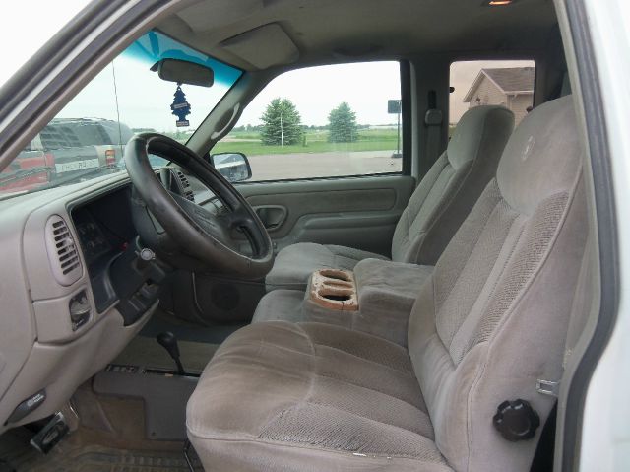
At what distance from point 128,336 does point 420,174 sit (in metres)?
2.09

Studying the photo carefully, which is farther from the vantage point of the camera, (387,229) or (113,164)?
(387,229)

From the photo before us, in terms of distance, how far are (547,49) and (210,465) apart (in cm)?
261

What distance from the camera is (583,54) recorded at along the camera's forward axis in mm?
875

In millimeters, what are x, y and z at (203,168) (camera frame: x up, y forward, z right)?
(220, 1914, -367)

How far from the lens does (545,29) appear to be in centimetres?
278

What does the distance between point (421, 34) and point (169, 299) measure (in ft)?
5.65

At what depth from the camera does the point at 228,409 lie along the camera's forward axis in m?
1.24

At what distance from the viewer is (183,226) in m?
1.38

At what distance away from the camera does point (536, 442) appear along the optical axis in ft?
3.52

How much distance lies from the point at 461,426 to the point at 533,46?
8.25ft

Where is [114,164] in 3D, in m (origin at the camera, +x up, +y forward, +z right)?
(0.26, 2.08, -0.72)

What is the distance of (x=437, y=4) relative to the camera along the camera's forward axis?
2363mm

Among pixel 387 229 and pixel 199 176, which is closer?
pixel 199 176

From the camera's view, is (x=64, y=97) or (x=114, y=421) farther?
(x=114, y=421)

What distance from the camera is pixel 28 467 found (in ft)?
5.44

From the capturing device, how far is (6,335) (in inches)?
48.3

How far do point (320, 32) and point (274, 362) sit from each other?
1.70m

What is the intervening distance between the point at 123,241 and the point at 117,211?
104mm

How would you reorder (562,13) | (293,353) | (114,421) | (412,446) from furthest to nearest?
(114,421)
(293,353)
(412,446)
(562,13)

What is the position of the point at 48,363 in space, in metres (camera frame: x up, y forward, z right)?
(-0.29, 1.34, -0.61)

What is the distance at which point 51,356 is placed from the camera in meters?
1.33

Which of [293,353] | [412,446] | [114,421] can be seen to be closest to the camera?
[412,446]
